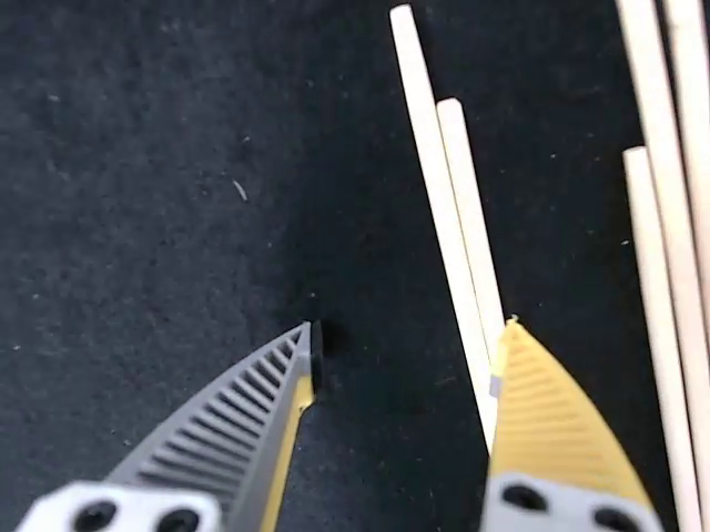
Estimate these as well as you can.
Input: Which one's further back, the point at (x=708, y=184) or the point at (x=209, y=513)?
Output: the point at (x=708, y=184)
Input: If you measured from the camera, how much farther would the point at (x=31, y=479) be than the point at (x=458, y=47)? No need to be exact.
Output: about 37 mm
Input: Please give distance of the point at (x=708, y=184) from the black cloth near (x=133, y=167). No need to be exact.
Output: about 133 mm
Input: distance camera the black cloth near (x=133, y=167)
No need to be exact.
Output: about 119 mm
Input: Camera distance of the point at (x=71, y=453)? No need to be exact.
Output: about 144 mm
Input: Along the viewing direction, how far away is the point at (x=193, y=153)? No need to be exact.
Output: about 117 mm
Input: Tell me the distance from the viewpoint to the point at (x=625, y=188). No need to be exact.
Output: about 119 mm
